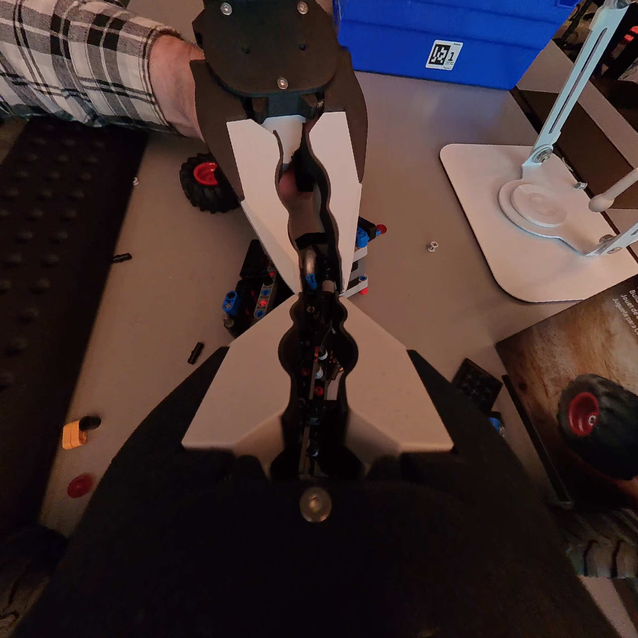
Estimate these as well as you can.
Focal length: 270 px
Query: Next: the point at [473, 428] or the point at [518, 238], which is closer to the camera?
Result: the point at [473, 428]
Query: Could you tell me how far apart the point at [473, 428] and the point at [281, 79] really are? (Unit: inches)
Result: roughly 7.2 inches
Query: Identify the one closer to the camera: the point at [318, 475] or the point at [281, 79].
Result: the point at [318, 475]
